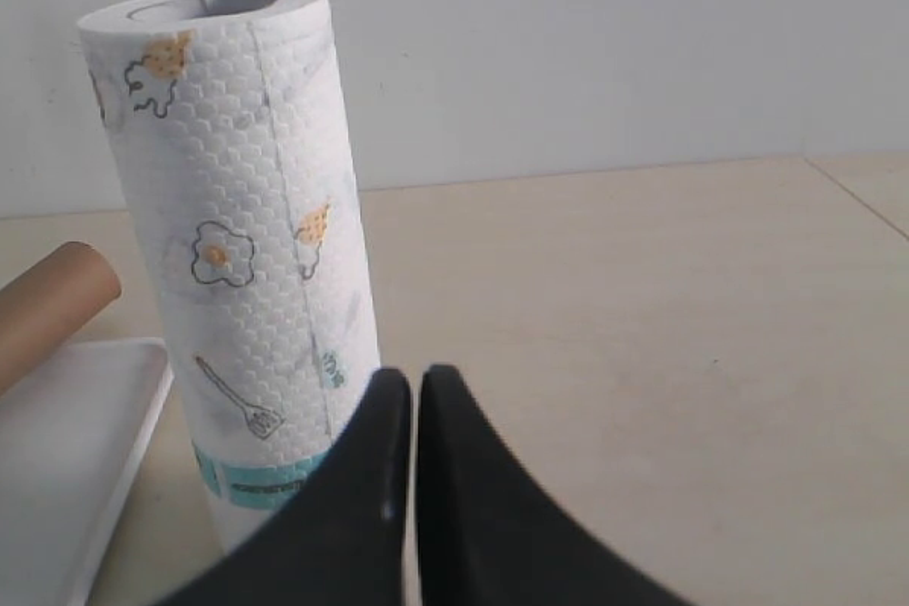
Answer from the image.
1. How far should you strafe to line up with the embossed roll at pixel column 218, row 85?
0.058 m to the left
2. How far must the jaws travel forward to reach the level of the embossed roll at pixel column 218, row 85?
0.121 m
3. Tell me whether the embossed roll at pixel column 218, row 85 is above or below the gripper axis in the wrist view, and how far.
0.032 m up
